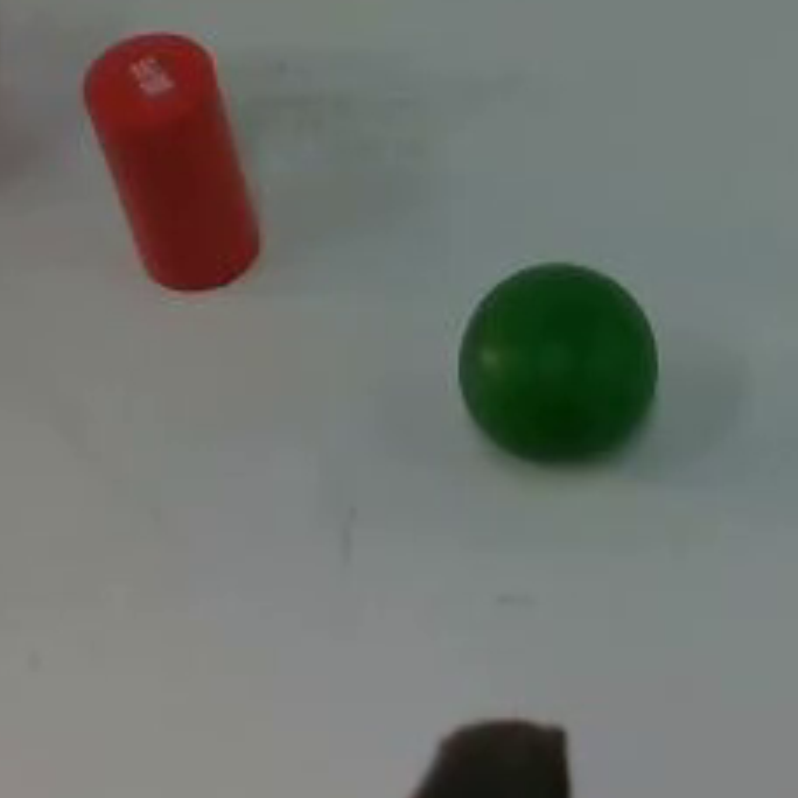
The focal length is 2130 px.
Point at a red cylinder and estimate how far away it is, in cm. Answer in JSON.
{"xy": [148, 89], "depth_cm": 46.7}
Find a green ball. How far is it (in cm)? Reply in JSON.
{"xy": [561, 351], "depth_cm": 44.9}
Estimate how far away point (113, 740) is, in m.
0.431
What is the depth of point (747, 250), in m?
0.513
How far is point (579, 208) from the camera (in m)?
0.524
